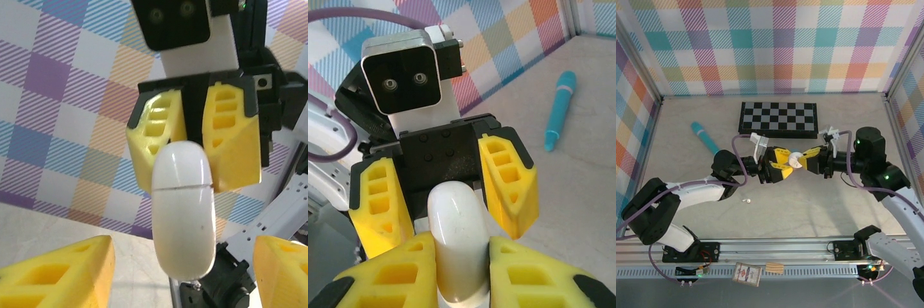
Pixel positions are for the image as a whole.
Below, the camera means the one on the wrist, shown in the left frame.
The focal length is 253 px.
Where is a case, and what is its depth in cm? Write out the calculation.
Location: (182, 217)
Edge pixels: (180, 141), (186, 281)
Size in pixels = √((186 − 180)² + (281 − 141)²) = 140 px
Real size ≈ 4.8 cm
Depth = focal length × real size ÷ size in pixels = 253 × 4.8 ÷ 140 = 8.7 cm
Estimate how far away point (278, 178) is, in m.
0.738
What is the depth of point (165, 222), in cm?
8.0
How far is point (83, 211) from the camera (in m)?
0.674
